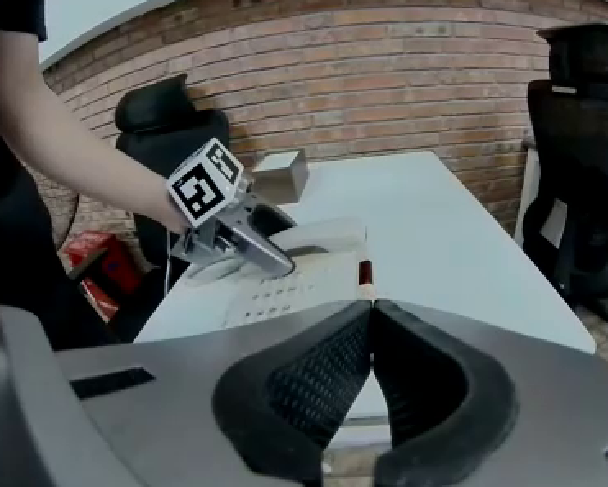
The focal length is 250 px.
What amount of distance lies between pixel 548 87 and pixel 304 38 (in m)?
0.837

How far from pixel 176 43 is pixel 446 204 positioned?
1.123 m

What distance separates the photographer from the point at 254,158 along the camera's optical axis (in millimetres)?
983

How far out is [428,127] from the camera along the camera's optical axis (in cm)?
78.6

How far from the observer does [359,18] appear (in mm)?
612

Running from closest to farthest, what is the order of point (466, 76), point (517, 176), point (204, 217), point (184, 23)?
point (204, 217) < point (466, 76) < point (184, 23) < point (517, 176)

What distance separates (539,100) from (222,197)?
0.912 metres

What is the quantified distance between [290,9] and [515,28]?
0.881 meters

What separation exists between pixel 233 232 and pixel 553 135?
0.901m

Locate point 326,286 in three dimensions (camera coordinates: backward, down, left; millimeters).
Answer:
(-303, 51, -26)

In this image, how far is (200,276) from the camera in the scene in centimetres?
48.3

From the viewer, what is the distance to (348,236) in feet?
1.111

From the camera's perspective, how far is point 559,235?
1.794 ft

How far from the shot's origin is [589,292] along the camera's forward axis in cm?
50.6

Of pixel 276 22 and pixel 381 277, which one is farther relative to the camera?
pixel 276 22

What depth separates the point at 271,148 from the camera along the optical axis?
947mm

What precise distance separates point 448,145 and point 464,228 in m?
0.600

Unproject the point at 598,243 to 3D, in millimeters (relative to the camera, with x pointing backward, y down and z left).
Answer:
(-433, 69, -868)

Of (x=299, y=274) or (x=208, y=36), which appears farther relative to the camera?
(x=208, y=36)

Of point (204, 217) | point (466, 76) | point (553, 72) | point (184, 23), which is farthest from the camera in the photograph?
point (184, 23)

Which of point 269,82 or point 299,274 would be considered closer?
point 299,274

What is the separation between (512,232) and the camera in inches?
39.15

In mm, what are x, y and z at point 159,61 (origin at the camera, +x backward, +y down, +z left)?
(-816, -677, 637)
